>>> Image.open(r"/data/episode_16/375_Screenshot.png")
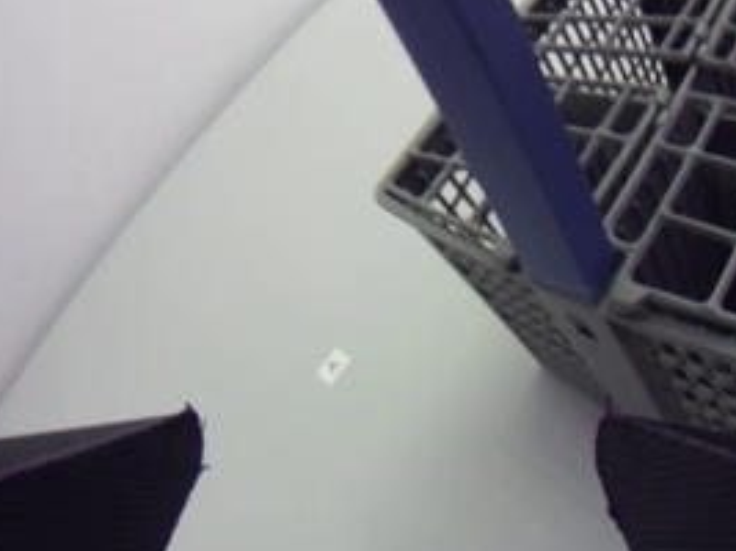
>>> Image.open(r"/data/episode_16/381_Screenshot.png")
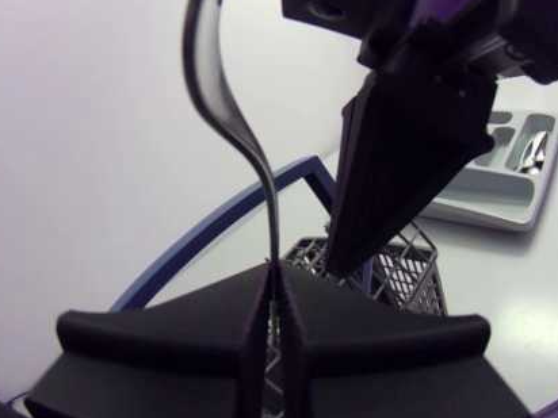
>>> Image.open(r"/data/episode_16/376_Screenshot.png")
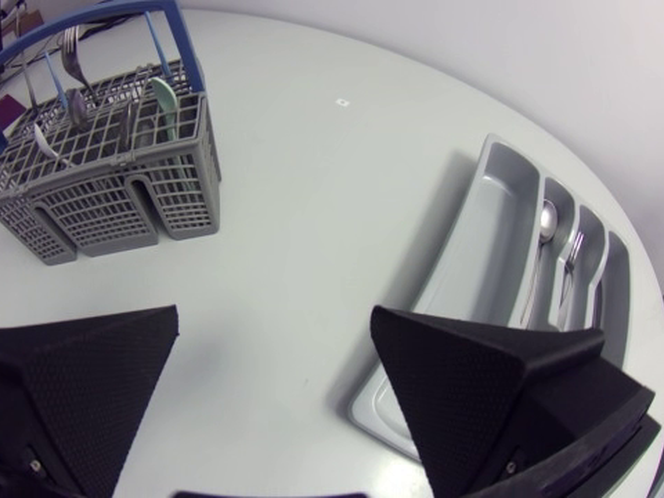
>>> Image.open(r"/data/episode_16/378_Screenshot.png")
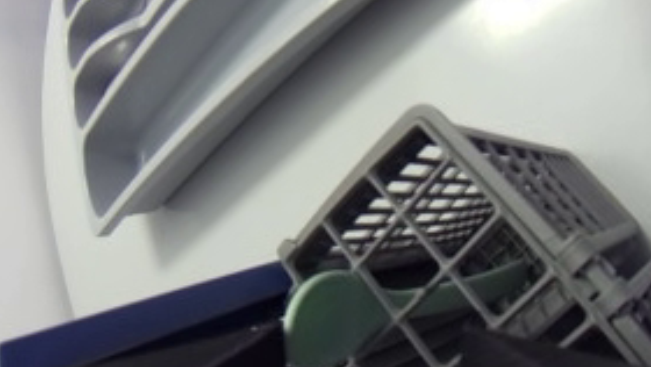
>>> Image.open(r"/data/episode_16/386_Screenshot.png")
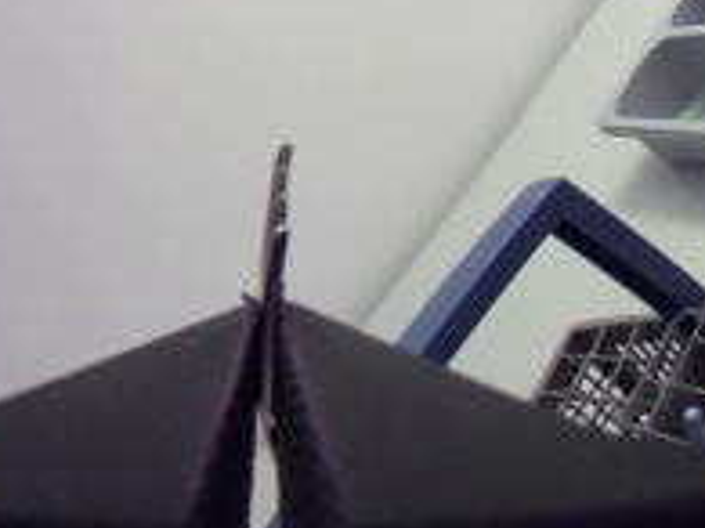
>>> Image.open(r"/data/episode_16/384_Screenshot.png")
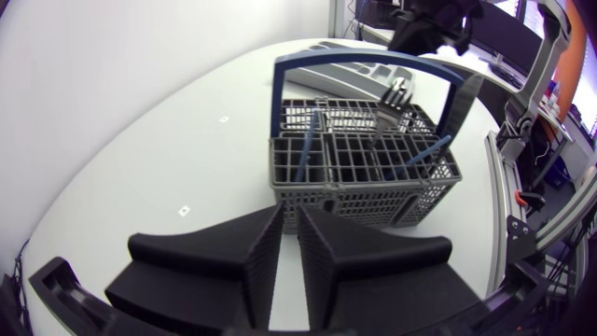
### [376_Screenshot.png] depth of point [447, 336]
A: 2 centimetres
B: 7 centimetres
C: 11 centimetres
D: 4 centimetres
B: 7 centimetres

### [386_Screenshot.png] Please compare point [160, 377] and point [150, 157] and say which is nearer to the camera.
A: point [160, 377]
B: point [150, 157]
A: point [160, 377]

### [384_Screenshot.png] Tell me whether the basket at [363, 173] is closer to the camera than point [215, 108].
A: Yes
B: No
A: Yes

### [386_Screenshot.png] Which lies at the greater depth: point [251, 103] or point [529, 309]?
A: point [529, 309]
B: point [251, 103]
B: point [251, 103]

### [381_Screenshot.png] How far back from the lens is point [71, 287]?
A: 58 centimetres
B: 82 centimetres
A: 58 centimetres

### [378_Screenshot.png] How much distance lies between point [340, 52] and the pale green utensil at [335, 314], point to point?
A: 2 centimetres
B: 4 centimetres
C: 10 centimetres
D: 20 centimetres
D: 20 centimetres

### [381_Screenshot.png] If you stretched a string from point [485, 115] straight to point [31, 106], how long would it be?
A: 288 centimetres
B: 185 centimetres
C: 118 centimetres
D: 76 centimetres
D: 76 centimetres

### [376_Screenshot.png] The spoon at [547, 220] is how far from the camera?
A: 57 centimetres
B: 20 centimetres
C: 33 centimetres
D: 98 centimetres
C: 33 centimetres

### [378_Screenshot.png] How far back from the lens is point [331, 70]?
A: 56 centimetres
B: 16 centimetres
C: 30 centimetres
C: 30 centimetres

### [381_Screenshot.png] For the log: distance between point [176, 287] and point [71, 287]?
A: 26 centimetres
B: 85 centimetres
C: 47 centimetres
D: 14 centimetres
A: 26 centimetres

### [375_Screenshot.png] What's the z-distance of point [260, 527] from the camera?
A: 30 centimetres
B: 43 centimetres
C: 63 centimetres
A: 30 centimetres

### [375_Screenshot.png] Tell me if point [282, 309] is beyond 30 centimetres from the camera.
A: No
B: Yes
B: Yes

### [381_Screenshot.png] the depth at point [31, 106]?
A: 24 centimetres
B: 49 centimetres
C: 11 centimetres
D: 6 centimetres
B: 49 centimetres

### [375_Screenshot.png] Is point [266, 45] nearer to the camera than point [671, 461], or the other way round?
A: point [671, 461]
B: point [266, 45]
A: point [671, 461]

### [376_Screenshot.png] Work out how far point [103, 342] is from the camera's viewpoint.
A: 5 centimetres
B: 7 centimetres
A: 5 centimetres

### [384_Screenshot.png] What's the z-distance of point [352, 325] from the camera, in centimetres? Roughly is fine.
3 centimetres

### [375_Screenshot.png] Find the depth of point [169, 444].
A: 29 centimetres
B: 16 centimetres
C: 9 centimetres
C: 9 centimetres

